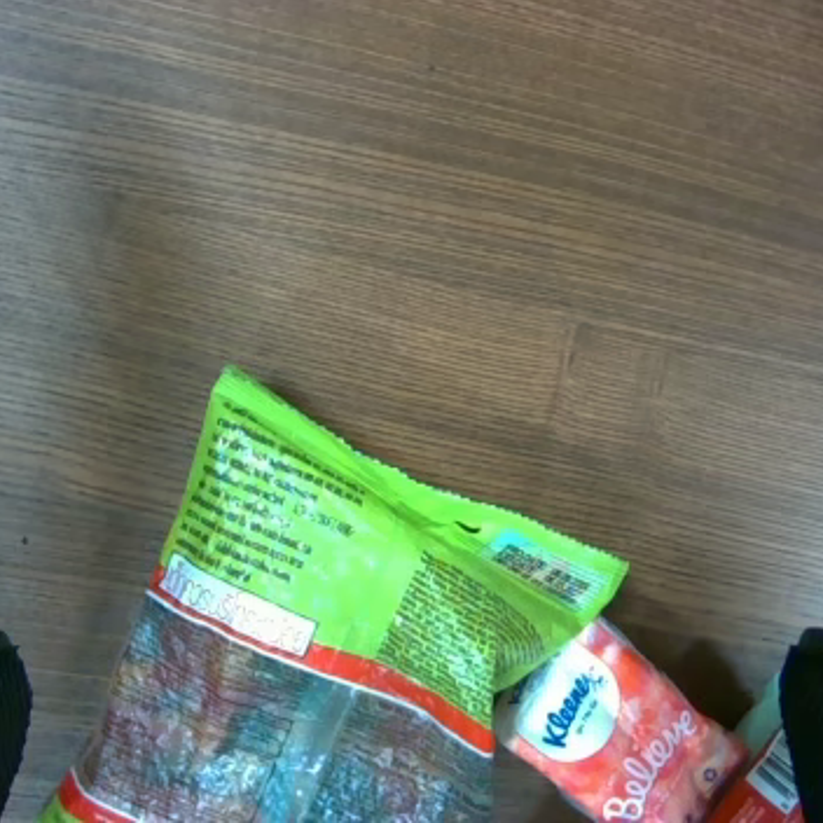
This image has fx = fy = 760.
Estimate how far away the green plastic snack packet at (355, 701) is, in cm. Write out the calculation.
Actual size ≈ 11.4 cm
Endpoints: (149, 598), (490, 768)
Size in the image = √((490 − 149)² + (768 − 598)²) = 381 px
Distance from the camera = focal length × actual size ÷ size in the image = 760 × 11.4 ÷ 381 = 22.7 cm
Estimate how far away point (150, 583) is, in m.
0.233
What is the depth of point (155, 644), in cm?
23.2
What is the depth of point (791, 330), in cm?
29.0
